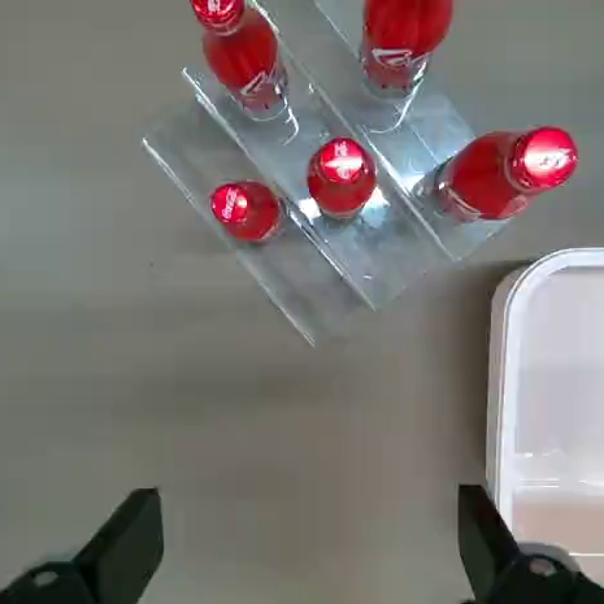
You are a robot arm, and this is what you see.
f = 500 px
Relative to the hand, does the Coca-Cola bottle at x=503, y=169 fall on the left or right?
Answer:
right
Hand frame: the Coca-Cola bottle at x=503, y=169's up/down offset from the tool axis (m)? Roughly is fine. Just the number. Count up as positive.
Answer:
+0.11
If the hand keeps moving straight where it points, how far until the fingertips are level with the Coca-Cola bottle at x=503, y=169 (m)? Roughly is fine. Just the number.
Answer:
0.11
